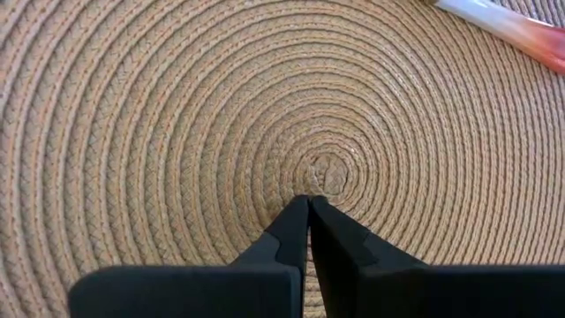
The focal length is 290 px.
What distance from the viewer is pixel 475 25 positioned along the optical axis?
0.399 ft

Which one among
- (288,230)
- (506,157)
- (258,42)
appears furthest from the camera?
(506,157)

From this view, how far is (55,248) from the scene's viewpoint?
0.281 ft

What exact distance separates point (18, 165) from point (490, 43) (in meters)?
0.182

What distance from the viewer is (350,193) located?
0.112 m

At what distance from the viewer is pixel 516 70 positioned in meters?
0.130

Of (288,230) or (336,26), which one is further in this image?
(336,26)

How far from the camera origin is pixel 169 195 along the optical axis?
0.311 ft

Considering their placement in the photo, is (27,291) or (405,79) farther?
(405,79)

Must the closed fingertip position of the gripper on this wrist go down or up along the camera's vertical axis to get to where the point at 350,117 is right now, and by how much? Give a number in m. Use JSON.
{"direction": "up", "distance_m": 0.036}

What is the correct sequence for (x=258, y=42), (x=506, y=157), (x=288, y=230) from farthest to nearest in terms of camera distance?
(x=506, y=157), (x=258, y=42), (x=288, y=230)

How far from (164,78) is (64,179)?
43mm

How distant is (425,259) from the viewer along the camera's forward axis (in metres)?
0.122

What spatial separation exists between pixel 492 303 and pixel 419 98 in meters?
0.099

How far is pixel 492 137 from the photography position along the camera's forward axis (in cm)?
12.9

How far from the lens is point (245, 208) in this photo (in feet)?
0.334

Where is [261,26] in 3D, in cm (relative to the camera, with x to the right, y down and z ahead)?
(-0.8, -4.7, 9.9)

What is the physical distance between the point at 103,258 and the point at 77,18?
0.073m

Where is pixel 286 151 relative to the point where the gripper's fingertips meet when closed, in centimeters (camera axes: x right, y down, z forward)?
(-1.0, -2.3, -0.5)

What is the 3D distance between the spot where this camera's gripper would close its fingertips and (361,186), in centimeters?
2.3

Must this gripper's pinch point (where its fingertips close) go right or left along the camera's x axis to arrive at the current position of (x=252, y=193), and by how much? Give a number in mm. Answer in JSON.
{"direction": "left", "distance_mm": 22}

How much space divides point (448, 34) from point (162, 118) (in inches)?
4.70

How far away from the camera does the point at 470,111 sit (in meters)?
0.126

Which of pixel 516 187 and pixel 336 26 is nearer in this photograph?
pixel 336 26

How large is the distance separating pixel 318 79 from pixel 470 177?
0.271 ft

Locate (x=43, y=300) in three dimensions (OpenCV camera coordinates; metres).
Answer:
(-0.073, 0.042, 0.085)

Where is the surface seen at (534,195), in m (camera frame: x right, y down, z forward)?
(0.121, 0.017, 0.137)
